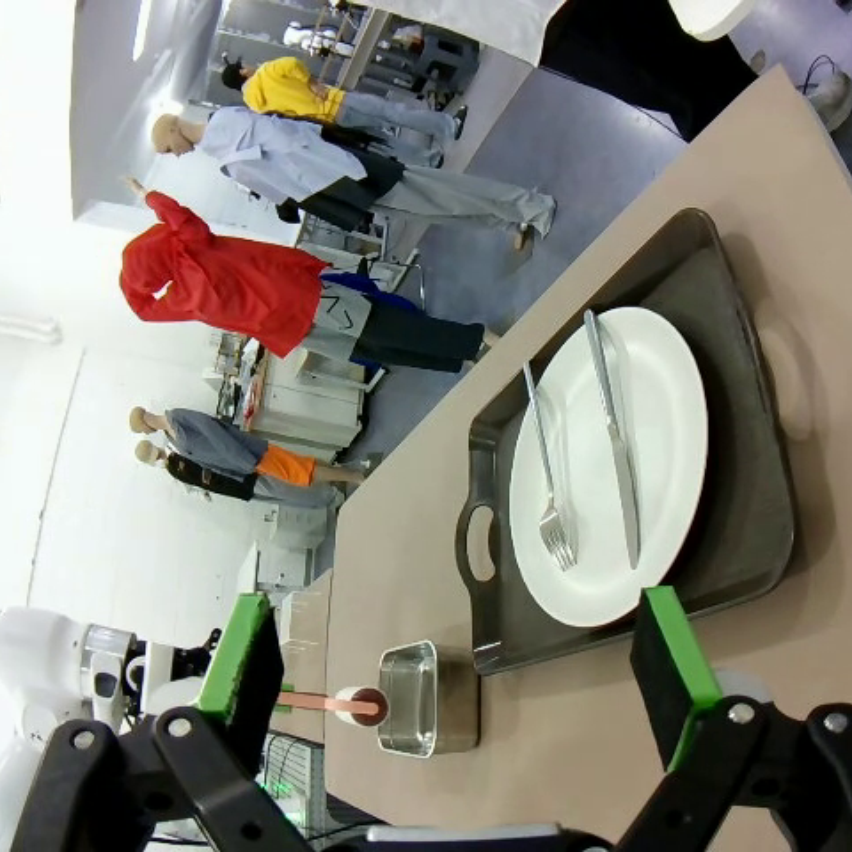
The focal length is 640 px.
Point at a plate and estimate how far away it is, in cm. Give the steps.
Position in the image: (654, 373)
Edges: (576, 626), (640, 308)
Size in pixels = sqrt((640 - 576)^2 + (626 - 308)^2) = 324 px
Physical size: about 25.5 cm
Depth = focal length * physical size / size in pixels = 640 * 25.5 / 324 = 50.4 cm
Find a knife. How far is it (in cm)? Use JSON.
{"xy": [627, 483], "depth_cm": 47.3}
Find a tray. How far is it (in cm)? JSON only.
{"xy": [733, 560], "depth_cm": 38.0}
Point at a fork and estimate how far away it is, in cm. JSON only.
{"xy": [551, 528], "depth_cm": 54.4}
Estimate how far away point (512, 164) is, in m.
3.13
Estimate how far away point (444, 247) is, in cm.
395.9
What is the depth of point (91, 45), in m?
2.63
